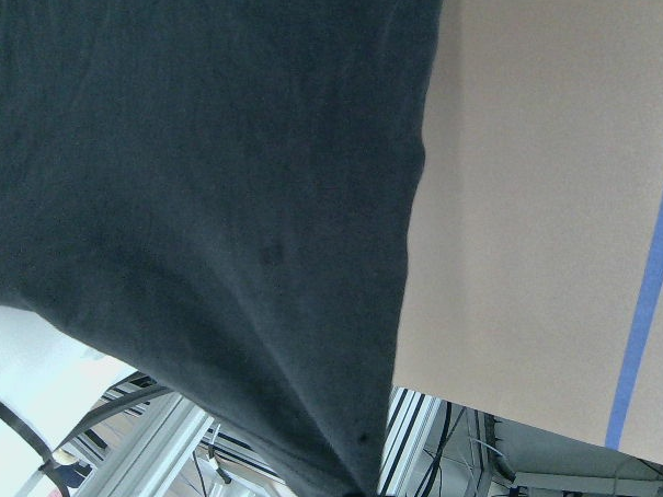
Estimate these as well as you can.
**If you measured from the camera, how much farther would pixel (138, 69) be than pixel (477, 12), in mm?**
The gap is 45 millimeters.

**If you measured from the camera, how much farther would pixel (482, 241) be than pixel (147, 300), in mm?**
The gap is 92 millimeters.

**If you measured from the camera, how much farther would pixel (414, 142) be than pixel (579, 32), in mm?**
The gap is 40 millimeters.

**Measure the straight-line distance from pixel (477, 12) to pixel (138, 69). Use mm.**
182 millimeters or so.

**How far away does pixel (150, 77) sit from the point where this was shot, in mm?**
Looks like 279 millimeters.

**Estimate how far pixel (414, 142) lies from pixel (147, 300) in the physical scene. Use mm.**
I get 154 millimeters.

